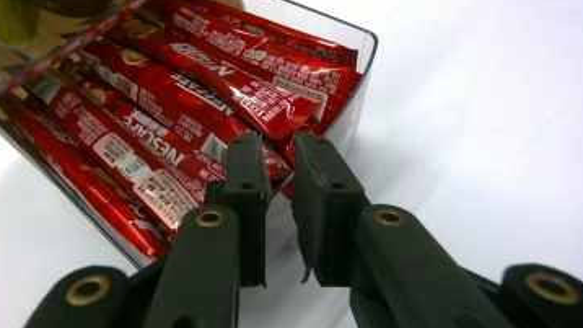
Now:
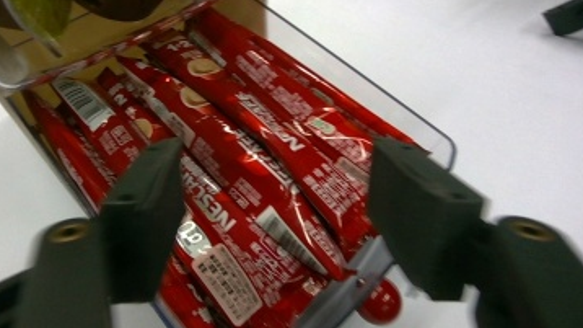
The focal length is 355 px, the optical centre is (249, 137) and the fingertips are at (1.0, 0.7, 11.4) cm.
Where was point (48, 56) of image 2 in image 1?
[19, 63]
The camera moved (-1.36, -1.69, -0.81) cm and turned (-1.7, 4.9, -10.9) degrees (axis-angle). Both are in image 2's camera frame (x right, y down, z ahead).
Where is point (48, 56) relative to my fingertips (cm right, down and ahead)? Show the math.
In image 1: (19, 63)
Lens distortion: small
With the camera's turn undone = (19, 63) rotated by (1.7, -4.9, 10.9) degrees = (-8, -1)
Parallax in y = -1 - 56 = -57 px
Pixels from centre = -1 - 137 = -138 px
Depth = (focal length × move down - pixels from centre × move ahead) / parallax = (355 × (-1.69) - (-138) × (-0.81)) / (-57) = (-599.95 - 111.78) / (-57) = -711.73 / (-57) = 12.5 cm
Right of the camera = (x - centre x) × depth / focal length = (48 - 249) × 12.5 / 355 = -7.1 cm
Down from the camera = (y - centre y) × depth / focal length = (56 - 137) × 12.5 / 355 = -2.9 cm
From the fingertips = (right, down, depth) - fingertips = (-7.1, -2.9, 12.5) - (1.0, 0.7, 11.4) = (-8.1, -3.6, 1.1) cm
Is that point where the fingertips would close? no
